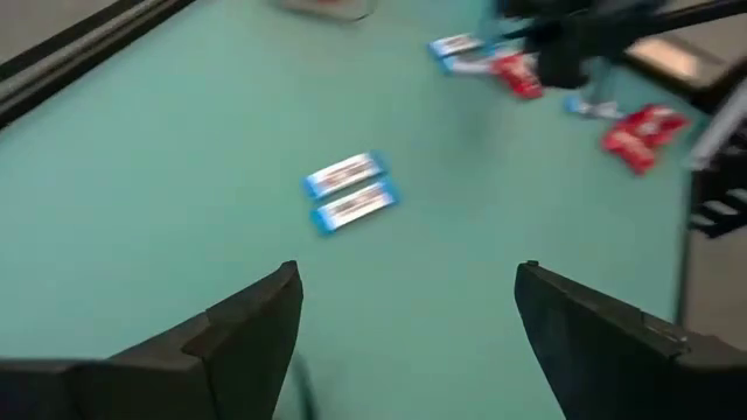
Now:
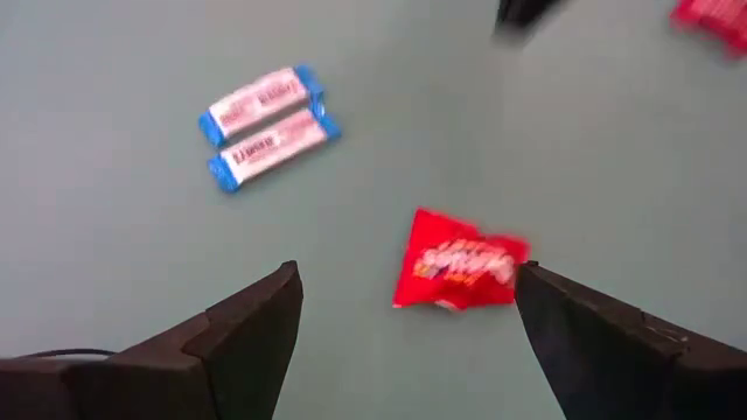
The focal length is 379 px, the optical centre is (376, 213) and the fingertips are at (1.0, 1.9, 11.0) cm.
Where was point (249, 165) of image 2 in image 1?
[340, 216]
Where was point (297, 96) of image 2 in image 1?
[372, 172]
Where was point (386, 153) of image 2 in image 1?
[429, 216]
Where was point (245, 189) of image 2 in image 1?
[337, 233]
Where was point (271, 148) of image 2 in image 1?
[355, 206]
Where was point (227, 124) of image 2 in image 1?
[323, 187]
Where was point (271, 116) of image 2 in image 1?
[354, 184]
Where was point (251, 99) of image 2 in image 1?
[341, 172]
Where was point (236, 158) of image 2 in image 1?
[330, 211]
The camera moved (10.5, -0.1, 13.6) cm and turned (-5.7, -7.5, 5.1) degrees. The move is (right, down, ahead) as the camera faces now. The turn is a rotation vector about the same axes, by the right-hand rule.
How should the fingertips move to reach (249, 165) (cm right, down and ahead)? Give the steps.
Match in image 1: (340, 216)
Lens distortion: small
Without the rotation = (340, 216) rotated by (5.7, 7.5, -5.1) degrees = (388, 179)
Disparity in x = 388 - 249 = 139 px
Pixels from centre = 388 - 376 = 12 px
Depth = (focal length × move right - pixels from centre × move ahead) / disparity = (379 × 10.5 - 12 × 13.6) / 139 = (3979.5 - 163.2) / 139 = 3816.3 / 139 = 27.5 cm
Right of the camera = (x - centre x) × depth / focal length = (249 - 376) × 27.5 / 379 = -9.2 cm
Down from the camera = (y - centre y) × depth / focal length = (165 - 213) × 27.5 / 379 = -3.5 cm
Offset = (right, down, depth) - fingertips = (-9.2, -3.5, 27.5) - (1.0, 1.9, 11.0) = (-10.2, -5.4, 16.5) cm
Is that point where the fingertips would close? no
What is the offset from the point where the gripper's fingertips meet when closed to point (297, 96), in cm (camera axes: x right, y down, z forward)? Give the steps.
Match in image 1: (372, 172)
Lens distortion: small
Without the rotation = (372, 172) rotated by (5.7, 7.5, -5.1) degrees = (417, 131)
Disparity in x = 417 - 297 = 120 px
Pixels from centre = 417 - 376 = 41 px
Depth = (focal length × move right - pixels from centre × move ahead) / disparity = (379 × 10.5 - 41 × 13.6) / 120 = (3979.5 - 557.6) / 120 = 3421.9 / 120 = 28.5 cm
Right of the camera = (x - centre x) × depth / focal length = (297 - 376) × 28.5 / 379 = -5.9 cm
Down from the camera = (y - centre y) × depth / focal length = (96 - 213) × 28.5 / 379 = -8.8 cm
Offset = (right, down, depth) - fingertips = (-5.9, -8.8, 28.5) - (1.0, 1.9, 11.0) = (-6.9, -10.7, 17.5) cm
Is that point where the fingertips would close? no
